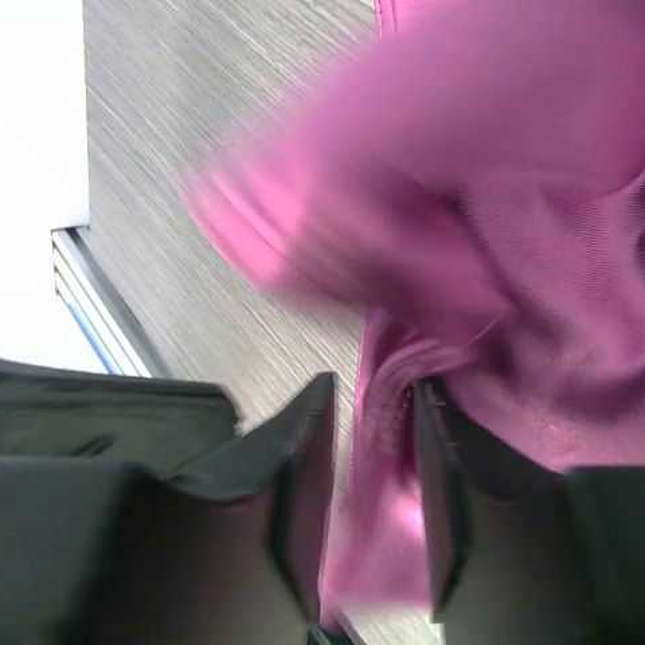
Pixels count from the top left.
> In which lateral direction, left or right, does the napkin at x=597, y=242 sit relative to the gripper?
right
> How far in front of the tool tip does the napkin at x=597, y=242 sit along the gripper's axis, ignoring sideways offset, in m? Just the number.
0.015
